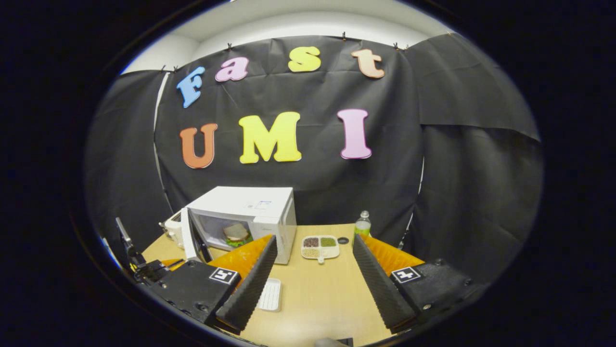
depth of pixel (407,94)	68.2 cm.
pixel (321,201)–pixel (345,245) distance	33.6 cm.
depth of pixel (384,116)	73.7 cm.
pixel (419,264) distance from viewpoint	6.6 cm.
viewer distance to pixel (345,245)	59.5 cm.
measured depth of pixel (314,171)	82.9 cm.
